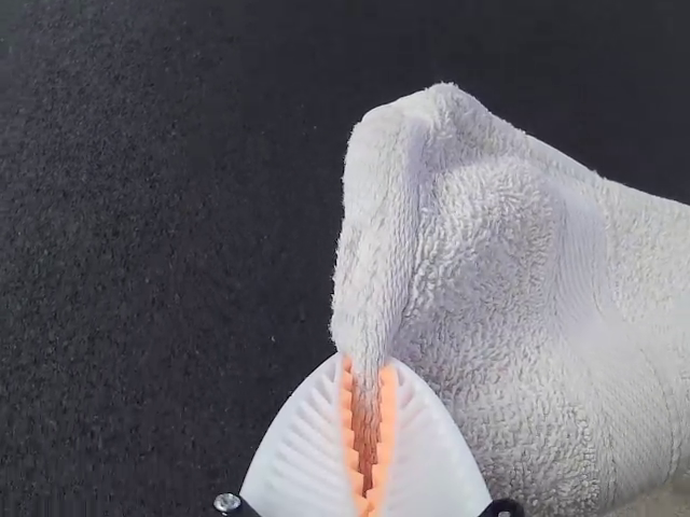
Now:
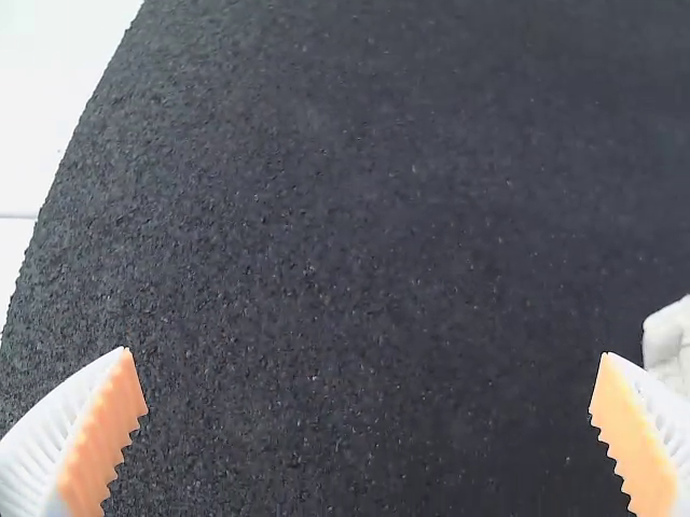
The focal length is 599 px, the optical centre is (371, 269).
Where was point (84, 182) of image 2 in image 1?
out of view
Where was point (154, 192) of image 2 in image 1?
out of view
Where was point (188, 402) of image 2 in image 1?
out of view
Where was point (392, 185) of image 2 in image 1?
[149, 294]
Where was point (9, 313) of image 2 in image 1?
out of view
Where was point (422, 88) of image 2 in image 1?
[180, 150]
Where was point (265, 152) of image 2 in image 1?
[29, 278]
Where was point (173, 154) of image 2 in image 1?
out of view
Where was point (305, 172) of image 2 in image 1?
[64, 297]
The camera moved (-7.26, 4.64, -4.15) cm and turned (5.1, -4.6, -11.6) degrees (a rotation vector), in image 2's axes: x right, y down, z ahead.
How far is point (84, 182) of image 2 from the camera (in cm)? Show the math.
In image 1: out of view, so can't triangulate
Depth ~ 23.9 cm
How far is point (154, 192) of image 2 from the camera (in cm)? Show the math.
In image 1: out of view, so can't triangulate
Depth ~ 23.7 cm
